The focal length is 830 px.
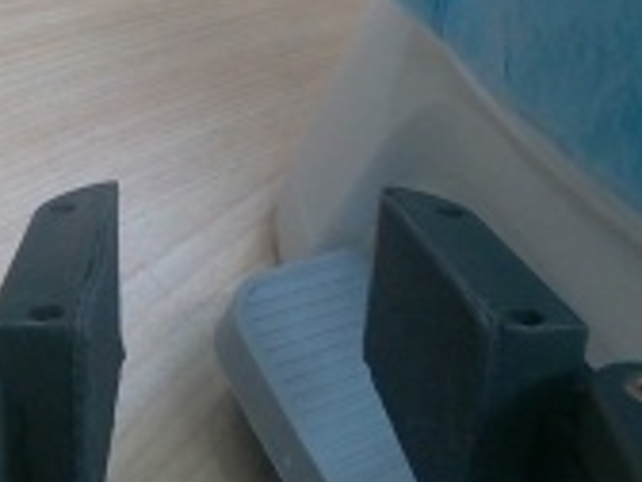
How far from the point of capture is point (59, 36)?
21.9 cm

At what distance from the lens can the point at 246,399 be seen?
14.6 cm

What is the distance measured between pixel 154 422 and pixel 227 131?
0.295 ft

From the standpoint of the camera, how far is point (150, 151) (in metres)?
0.207

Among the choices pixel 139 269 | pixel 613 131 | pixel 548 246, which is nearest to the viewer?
pixel 613 131

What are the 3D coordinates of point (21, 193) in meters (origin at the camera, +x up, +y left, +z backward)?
(0.011, 0.068, -0.181)

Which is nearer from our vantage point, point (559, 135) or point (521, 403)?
point (521, 403)

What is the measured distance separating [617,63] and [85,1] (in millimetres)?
170

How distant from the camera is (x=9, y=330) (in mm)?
73

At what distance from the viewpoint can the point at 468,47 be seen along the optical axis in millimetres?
127

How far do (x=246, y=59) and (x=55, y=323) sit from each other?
0.184 metres

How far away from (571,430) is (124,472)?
0.097m

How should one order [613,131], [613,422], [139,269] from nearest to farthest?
[613,422], [613,131], [139,269]

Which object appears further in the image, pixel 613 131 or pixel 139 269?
pixel 139 269

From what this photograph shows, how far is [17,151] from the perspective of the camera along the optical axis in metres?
0.188

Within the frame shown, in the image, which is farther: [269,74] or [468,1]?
[269,74]

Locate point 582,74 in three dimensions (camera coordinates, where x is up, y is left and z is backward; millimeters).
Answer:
(21, -32, -111)

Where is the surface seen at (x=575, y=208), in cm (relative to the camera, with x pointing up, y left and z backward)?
(0.5, -3.6, -12.8)

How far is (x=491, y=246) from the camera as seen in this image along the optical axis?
0.096 metres

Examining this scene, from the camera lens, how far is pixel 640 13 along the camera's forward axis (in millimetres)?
102

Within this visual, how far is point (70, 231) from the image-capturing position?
92 mm

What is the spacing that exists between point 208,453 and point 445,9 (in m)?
0.093

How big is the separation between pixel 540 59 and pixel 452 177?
0.033 m
